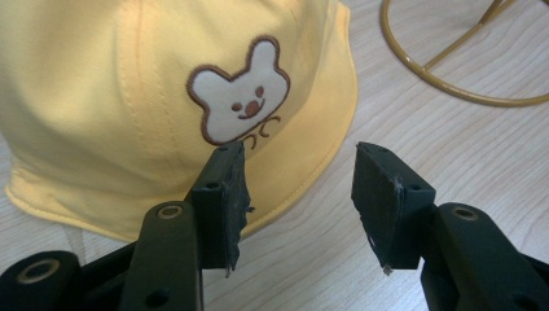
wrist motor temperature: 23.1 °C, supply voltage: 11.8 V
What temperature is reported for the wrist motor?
23.1 °C
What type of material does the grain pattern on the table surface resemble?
wood
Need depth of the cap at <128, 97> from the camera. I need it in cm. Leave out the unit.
10
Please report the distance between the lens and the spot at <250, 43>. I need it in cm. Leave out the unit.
10
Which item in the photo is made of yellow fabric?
a hat with a brim
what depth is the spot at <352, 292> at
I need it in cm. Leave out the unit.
15
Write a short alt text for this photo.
Black gripper jaws above a light tabletop
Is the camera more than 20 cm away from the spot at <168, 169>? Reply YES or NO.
NO
